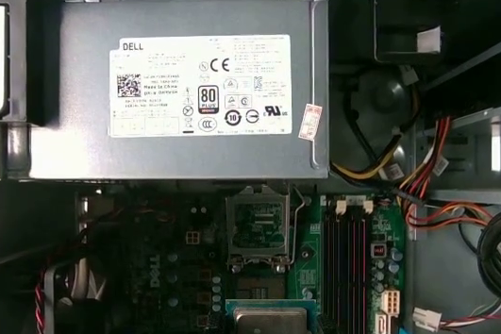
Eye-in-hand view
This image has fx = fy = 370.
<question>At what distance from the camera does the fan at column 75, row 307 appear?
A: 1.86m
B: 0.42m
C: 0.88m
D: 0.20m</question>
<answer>D</answer>
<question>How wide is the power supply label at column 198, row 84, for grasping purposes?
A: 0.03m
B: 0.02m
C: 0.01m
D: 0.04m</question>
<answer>D</answer>
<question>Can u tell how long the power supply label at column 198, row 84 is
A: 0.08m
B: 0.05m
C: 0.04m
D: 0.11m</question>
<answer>A</answer>
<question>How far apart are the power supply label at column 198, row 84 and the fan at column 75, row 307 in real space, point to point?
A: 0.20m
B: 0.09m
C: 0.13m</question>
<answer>C</answer>
